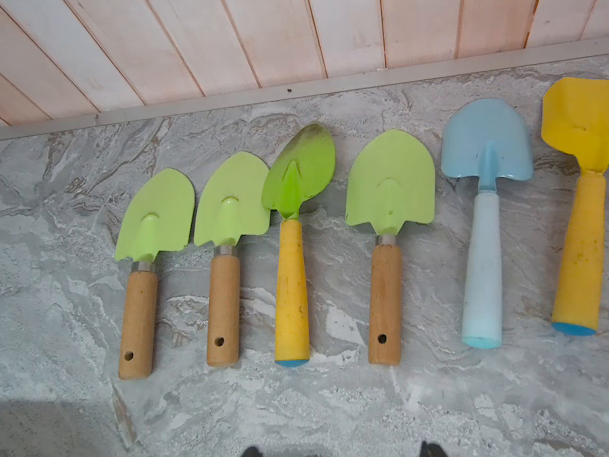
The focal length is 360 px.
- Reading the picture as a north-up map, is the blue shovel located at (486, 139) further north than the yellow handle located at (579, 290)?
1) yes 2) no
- 1
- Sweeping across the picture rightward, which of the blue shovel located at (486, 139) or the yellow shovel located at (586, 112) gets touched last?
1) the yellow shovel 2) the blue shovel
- 1
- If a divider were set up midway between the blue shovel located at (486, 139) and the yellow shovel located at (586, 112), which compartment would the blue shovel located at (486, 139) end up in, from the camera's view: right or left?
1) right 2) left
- 2
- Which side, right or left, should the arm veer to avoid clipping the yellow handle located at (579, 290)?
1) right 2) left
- 2
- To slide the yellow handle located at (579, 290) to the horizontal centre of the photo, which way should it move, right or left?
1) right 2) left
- 2
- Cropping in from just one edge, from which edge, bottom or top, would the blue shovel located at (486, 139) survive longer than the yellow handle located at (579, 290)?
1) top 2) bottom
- 2
